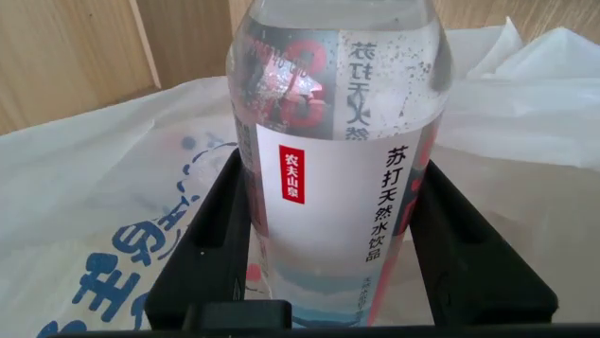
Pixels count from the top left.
how far away is the surface at (53, 12) from the camera in this shot ~291 millimetres
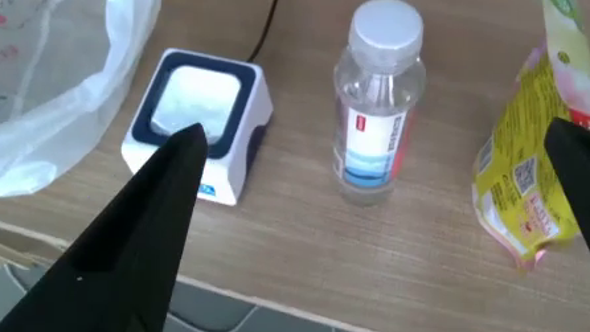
how far away is the scanner near (199, 91) from the camera in this shot ~361 millimetres
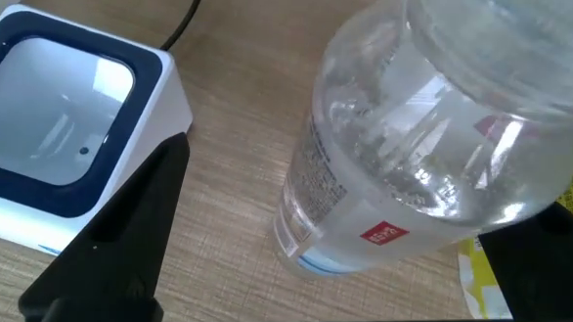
how far away is the surface at (189, 222) from the camera in this shot ~182 millimetres
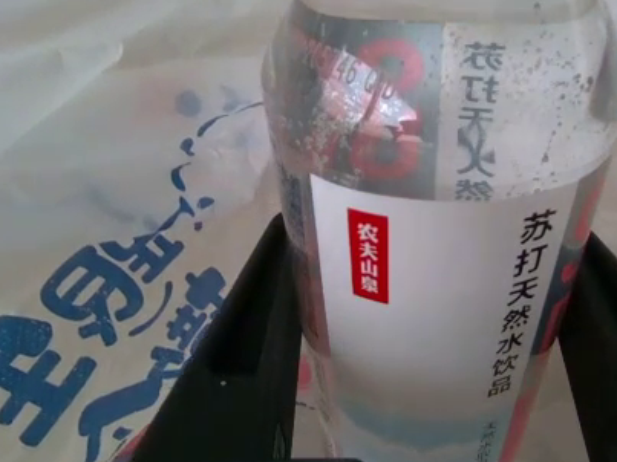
how far away is the bottle near (440, 201) from the camera in this shot ~67 millimetres
